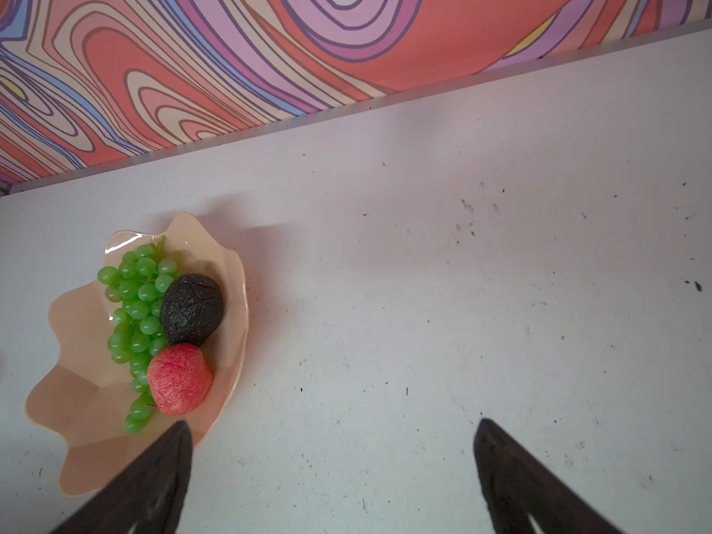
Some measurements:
**How far away from the viewer does point (350, 423) sit (cm)?**
27.6

**Which is closer to the camera if you compare point (106, 130) and point (265, 237)?**
point (265, 237)

**From this vantage point, how far off is point (190, 194) (cm)?**
41.2

**Guess how far point (281, 362) is from the lens. Measure in cm.**
30.6

